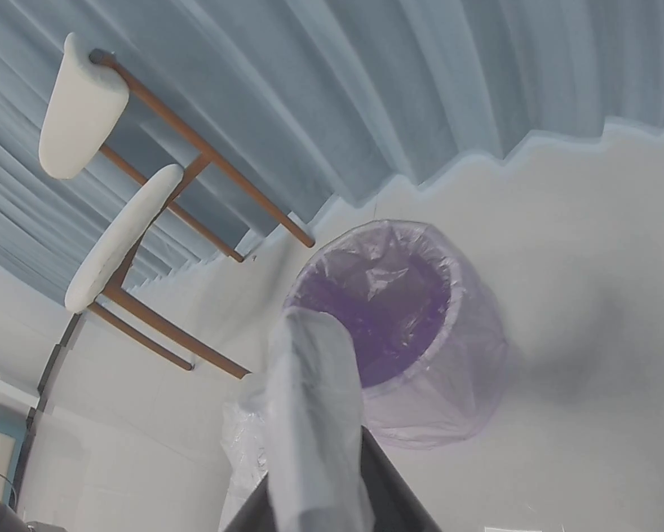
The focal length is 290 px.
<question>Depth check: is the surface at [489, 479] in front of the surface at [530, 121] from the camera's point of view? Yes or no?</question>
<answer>yes</answer>
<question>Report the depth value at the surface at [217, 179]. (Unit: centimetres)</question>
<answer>84</answer>
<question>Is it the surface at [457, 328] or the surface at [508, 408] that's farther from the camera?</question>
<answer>surface at [508, 408]</answer>
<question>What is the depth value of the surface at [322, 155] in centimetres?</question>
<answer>70</answer>
